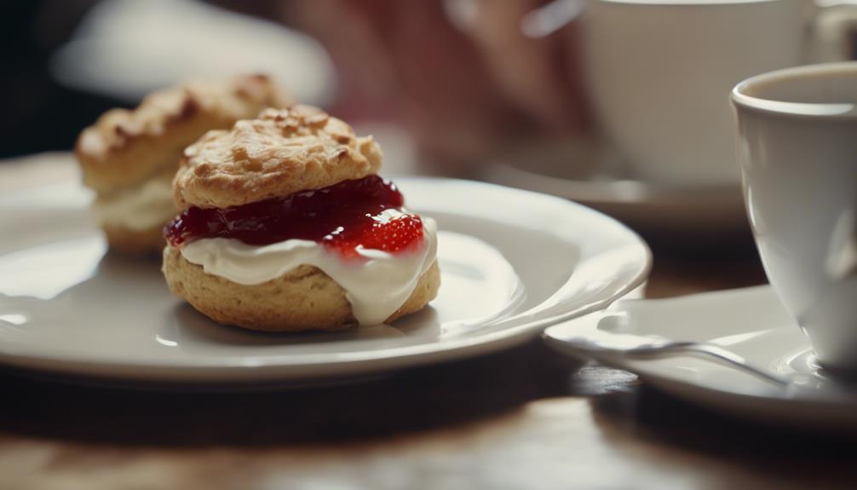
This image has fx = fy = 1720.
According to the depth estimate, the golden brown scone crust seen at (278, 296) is 42.8 centimeters from the camera.
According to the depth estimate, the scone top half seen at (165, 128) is 52.2 centimeters from the camera.
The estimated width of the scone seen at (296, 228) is 7.0 centimeters.
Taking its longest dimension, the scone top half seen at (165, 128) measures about 6.4 centimeters.
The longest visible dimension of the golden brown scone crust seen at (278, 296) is 6.4 centimeters.
